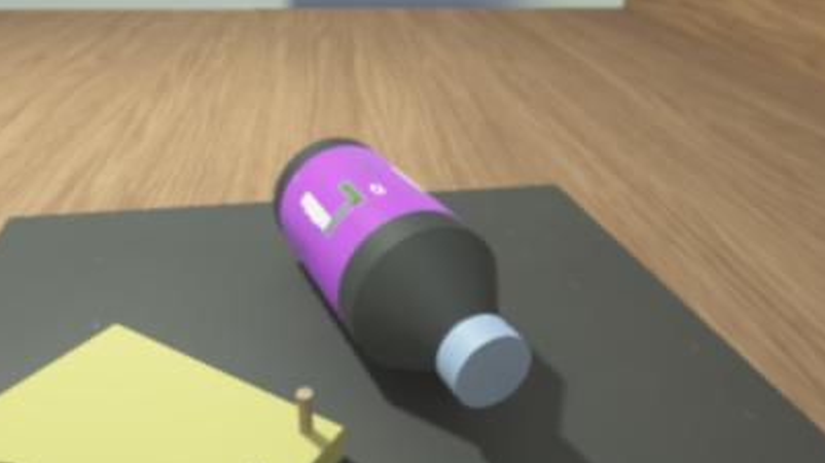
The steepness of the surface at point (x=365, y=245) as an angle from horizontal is 44 degrees.
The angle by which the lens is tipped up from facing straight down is 63 degrees.
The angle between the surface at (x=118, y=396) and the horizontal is 0 degrees.
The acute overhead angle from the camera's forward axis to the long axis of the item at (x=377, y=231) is 28 degrees.
